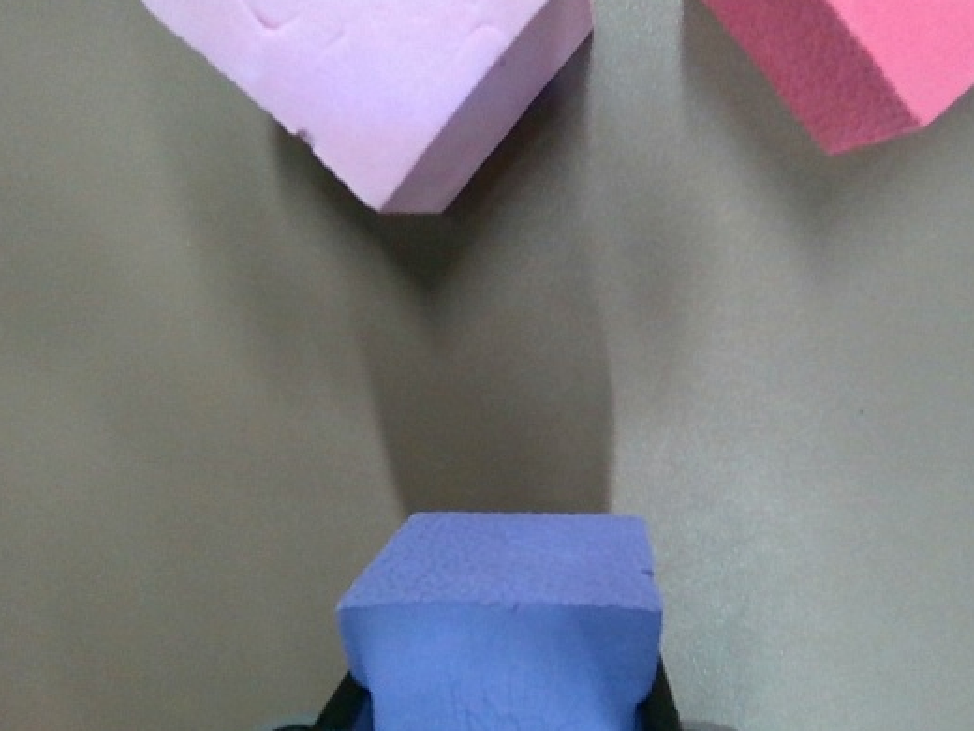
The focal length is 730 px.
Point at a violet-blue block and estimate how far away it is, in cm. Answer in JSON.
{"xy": [499, 630], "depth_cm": 12.8}
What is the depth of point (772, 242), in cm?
20.0
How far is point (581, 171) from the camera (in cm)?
19.8
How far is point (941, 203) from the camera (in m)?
0.194
